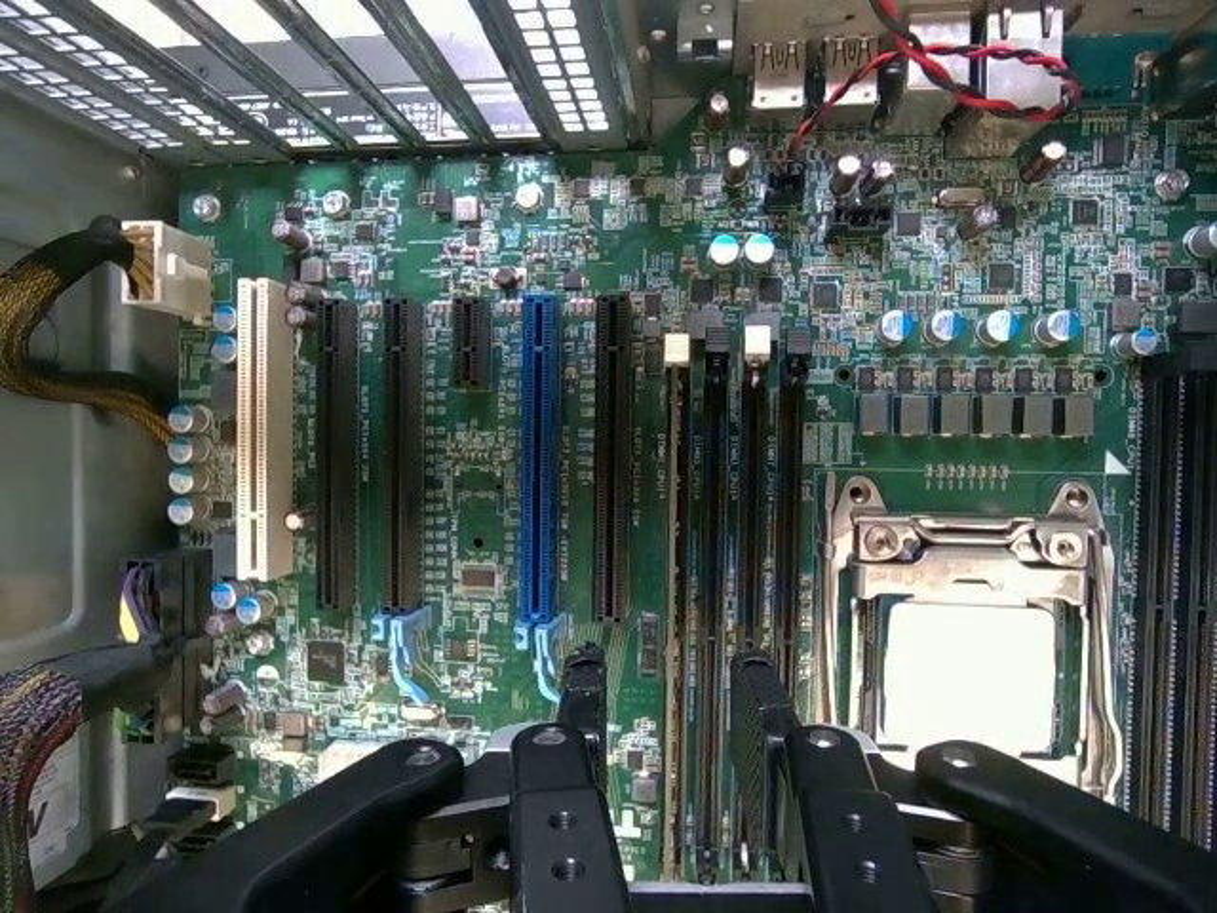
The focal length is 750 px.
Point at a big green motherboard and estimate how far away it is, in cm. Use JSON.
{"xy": [666, 407], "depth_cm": 21.0}
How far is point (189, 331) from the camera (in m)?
0.229
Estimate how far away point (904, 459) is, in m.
0.204
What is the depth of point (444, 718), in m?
0.222
